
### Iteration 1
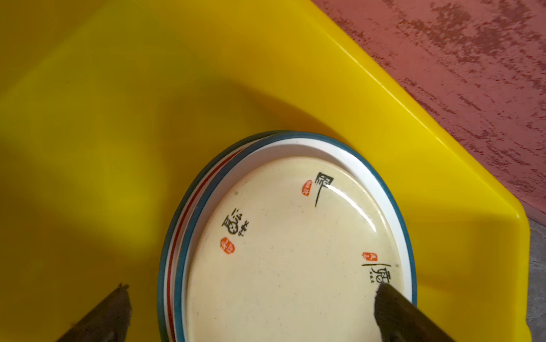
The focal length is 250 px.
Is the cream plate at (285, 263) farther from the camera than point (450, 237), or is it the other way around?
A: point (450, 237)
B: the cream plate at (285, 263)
A

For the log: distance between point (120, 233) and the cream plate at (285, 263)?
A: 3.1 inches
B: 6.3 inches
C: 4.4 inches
C

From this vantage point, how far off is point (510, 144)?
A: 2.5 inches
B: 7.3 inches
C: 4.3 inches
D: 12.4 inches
D

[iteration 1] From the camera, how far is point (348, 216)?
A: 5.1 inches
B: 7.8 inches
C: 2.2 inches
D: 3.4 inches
B

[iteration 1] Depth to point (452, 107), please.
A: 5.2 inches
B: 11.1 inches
B


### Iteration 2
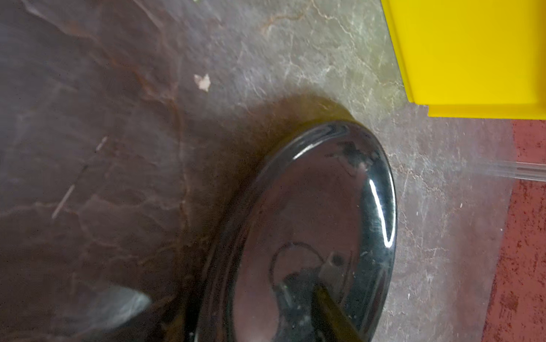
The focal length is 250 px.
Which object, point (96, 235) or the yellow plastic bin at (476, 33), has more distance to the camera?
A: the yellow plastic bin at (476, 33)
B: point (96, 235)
A

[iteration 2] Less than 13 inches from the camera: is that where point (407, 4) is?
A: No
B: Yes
B

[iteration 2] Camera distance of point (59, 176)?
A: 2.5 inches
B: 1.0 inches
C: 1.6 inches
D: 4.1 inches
A

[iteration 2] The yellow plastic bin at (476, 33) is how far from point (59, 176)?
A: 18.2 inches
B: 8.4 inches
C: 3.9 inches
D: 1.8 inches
B

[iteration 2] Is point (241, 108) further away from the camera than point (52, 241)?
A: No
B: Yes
B

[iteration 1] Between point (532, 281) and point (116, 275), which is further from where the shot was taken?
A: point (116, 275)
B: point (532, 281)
B

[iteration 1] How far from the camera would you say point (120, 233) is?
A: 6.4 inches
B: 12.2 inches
A

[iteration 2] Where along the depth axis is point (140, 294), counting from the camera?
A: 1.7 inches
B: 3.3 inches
B

